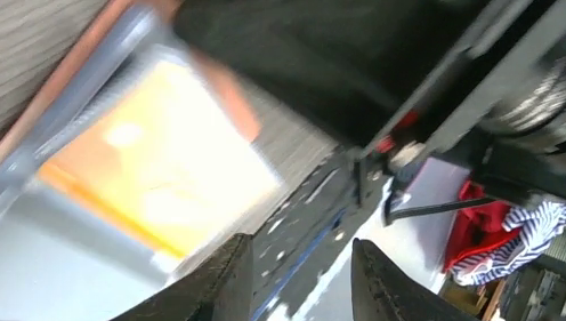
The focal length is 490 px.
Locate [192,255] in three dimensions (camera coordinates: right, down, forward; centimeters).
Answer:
(-4.2, 4.5, 23.3)

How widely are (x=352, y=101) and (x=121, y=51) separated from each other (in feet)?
0.27

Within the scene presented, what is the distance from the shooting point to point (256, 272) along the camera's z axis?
0.30 metres

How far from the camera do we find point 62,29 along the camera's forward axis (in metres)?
0.15

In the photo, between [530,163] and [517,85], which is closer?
[517,85]

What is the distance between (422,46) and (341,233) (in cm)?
24.6

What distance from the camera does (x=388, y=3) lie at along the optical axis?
0.509 ft

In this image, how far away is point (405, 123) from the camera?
0.586 feet

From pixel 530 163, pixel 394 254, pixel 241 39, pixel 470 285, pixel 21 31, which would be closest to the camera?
pixel 21 31

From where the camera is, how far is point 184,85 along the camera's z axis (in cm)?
19.0

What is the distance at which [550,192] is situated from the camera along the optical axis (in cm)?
33.3

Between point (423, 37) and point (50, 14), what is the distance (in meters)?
0.12

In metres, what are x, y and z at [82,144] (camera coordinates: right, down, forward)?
(-0.063, -0.005, 0.160)

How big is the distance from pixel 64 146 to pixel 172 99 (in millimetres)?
45

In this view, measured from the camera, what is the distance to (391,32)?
162 millimetres

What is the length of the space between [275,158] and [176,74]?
0.344ft

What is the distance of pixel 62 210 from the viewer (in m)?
0.17

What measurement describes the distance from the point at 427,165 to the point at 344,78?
0.38 metres

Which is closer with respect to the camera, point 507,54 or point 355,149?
point 507,54

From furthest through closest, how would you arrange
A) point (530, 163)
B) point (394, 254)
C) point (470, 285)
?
point (470, 285)
point (394, 254)
point (530, 163)

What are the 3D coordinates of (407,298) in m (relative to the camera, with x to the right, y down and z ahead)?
(0.023, 0.026, 0.090)

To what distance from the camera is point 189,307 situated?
0.289ft

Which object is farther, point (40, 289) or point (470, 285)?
point (470, 285)
